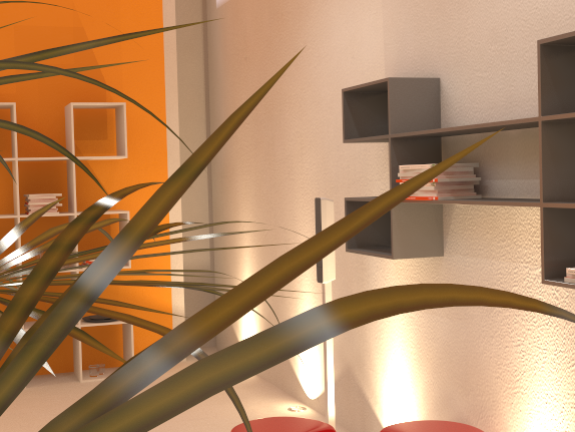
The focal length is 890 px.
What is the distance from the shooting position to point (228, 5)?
22.1 ft

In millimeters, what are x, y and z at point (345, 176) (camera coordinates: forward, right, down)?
(4911, 316, -216)

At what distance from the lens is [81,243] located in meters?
6.68

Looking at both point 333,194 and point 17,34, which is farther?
point 17,34

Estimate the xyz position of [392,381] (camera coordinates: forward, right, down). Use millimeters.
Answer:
(4492, 523, 829)

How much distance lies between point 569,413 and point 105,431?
9.40 feet

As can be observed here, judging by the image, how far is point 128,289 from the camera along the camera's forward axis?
22.4 feet

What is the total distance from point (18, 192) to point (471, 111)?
11.7 feet

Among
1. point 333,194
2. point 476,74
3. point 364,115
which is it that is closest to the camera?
point 476,74

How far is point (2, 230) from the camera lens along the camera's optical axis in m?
6.47

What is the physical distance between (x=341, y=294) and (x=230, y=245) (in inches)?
80.8

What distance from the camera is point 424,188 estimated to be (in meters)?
3.61

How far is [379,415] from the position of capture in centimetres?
464

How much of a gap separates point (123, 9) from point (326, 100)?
7.82ft

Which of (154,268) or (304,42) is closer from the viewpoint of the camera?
(304,42)

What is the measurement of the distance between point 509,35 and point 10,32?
4.21 meters

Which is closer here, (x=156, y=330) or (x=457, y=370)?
(x=156, y=330)

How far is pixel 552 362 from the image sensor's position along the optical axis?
330 centimetres

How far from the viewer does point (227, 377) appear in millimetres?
646

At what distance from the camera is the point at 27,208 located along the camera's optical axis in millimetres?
6319

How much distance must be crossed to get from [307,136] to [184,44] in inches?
96.8

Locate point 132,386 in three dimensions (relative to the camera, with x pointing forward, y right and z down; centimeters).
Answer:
(71, -13, 14)

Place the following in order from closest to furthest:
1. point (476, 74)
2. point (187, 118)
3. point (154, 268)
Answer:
point (476, 74) → point (154, 268) → point (187, 118)
